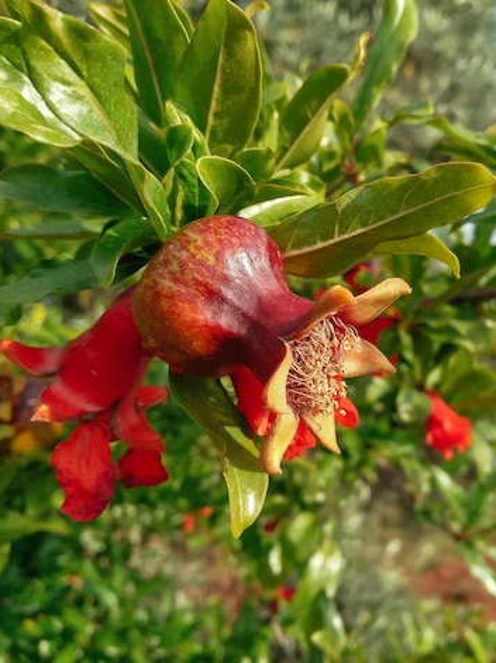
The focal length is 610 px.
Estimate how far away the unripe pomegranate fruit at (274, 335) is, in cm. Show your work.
Edge pixels: (180, 229), (390, 372)
Real span ≈ 5.3 cm
Span in pixels = √((390 − 180)² + (372 − 229)²) = 254 px
Distance from the camera = focal length × real span ÷ span in pixels = 610 × 5.3 ÷ 254 = 12.7 cm
